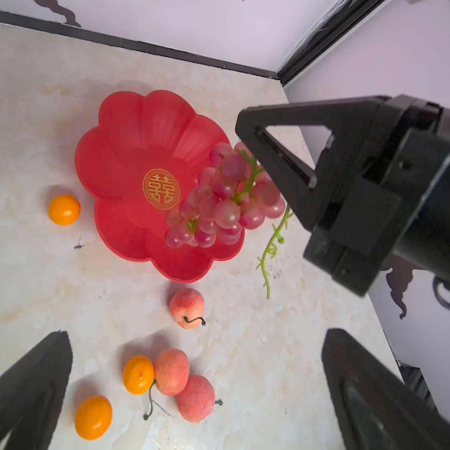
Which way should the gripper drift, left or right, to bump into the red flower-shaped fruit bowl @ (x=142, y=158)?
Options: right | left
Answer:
left
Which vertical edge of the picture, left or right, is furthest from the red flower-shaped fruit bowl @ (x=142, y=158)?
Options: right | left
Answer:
right
